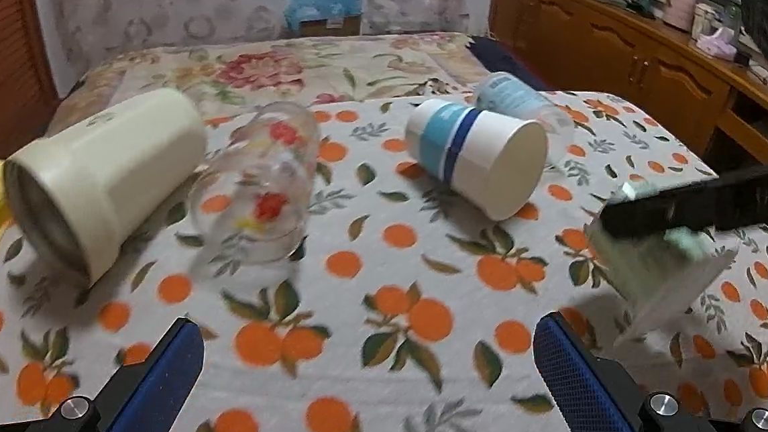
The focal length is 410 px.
What distance separates the cream mug seen at <102, 184> from the camera? Report lengths in centimetres. Reply in plain English.
Answer:
Estimated at 18.8 cm.
I'd like to know the width of the white-and-blue paper cup seen at <475, 157>. Report lengths in centimetres. Reply in plain English.
Answer:
Around 6.0 cm across.
Let me check the distance from the white-and-blue paper cup seen at <475, 157> to the cream mug seen at <102, 184>. Report lengths in centimetres. Reply in plain English.
Answer:
About 21.6 cm, straight-line.
how long is the white-and-blue paper cup seen at <475, 157> actually, not in the image
Report lengths in centimetres. Reply in plain English.
Answer:
10.1 cm.
